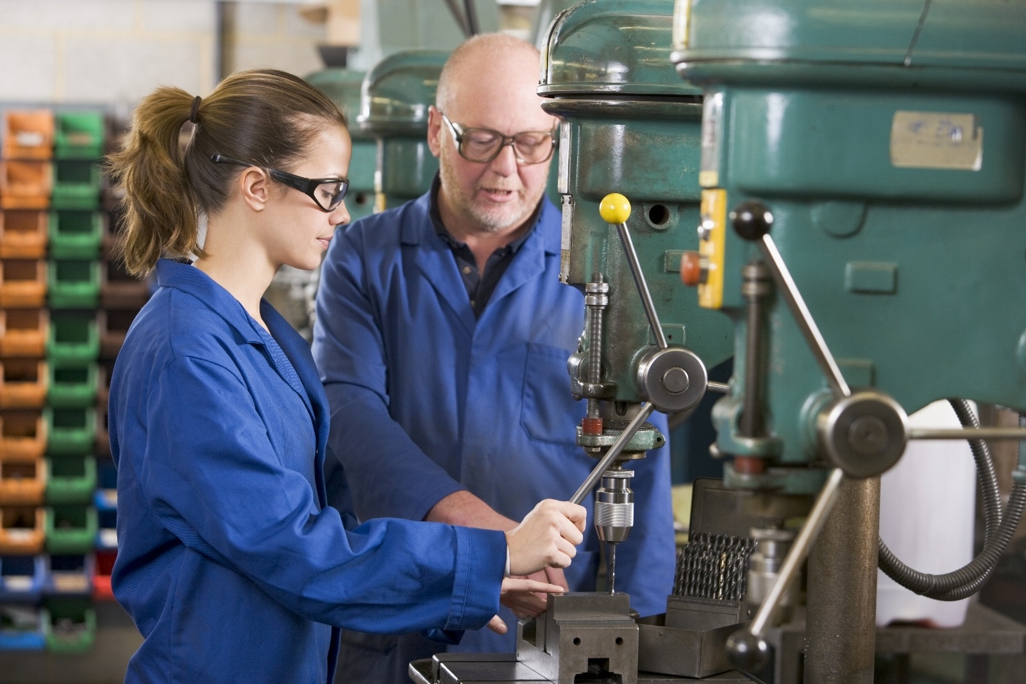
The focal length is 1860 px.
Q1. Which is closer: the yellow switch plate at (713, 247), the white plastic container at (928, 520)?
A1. That's the yellow switch plate.

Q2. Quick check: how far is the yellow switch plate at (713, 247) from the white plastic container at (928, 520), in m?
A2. The distance is about 1.039 m.

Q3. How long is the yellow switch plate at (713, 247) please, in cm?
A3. It comes to about 13.7 cm.

